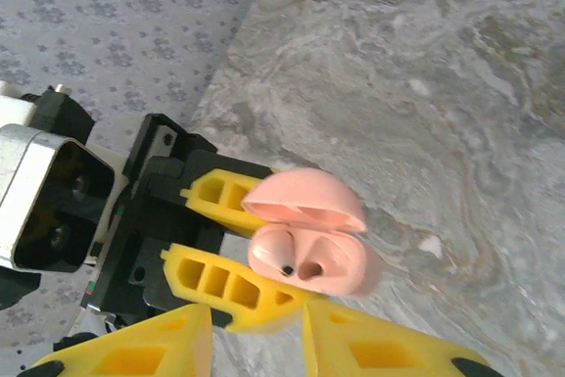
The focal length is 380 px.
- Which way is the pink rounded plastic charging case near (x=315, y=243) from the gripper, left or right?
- Right, no doubt.
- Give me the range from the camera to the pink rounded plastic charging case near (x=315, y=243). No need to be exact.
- It's 134 millimeters away.
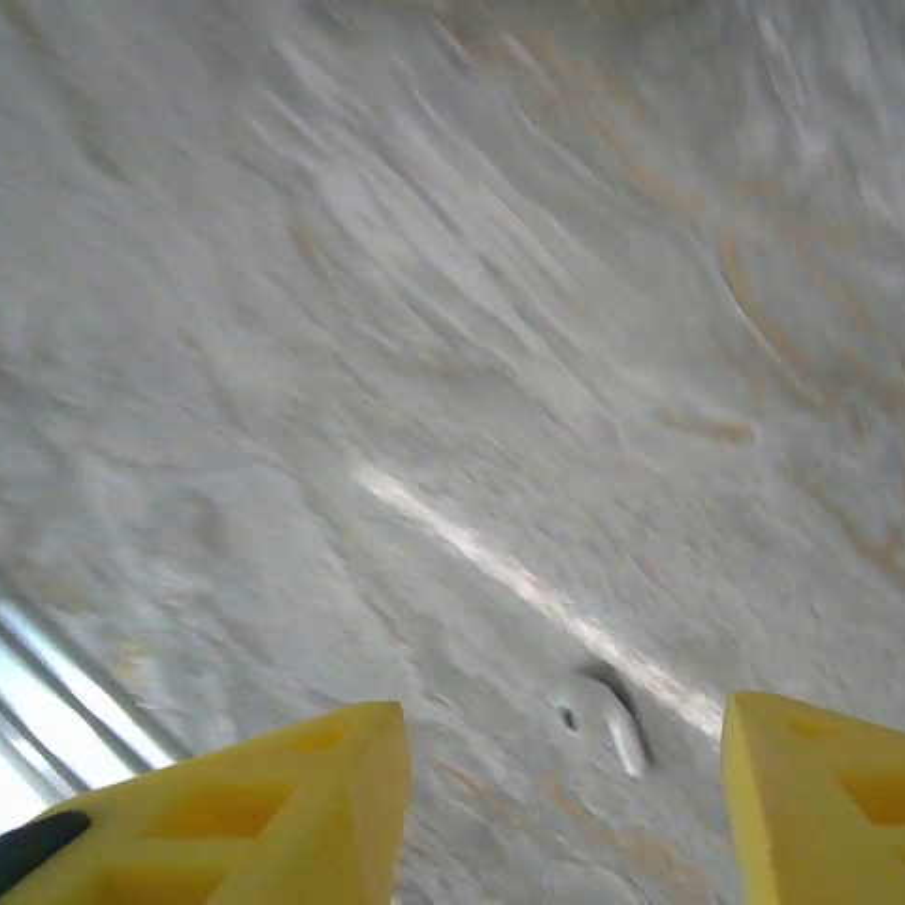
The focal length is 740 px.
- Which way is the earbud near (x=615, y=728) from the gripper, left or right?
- Right, no doubt.
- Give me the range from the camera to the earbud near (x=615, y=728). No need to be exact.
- It's 204 millimeters away.
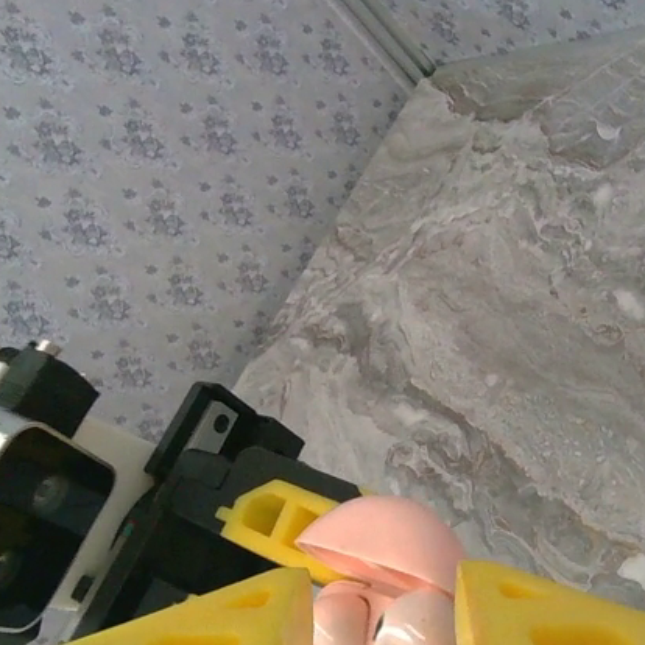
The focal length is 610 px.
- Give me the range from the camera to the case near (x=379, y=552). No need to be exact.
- It's 124 millimeters away.
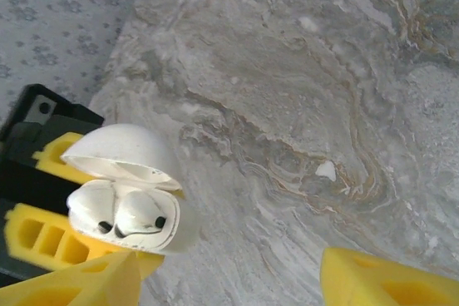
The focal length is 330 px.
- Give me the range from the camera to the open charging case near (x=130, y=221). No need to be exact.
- It's 101 millimeters away.
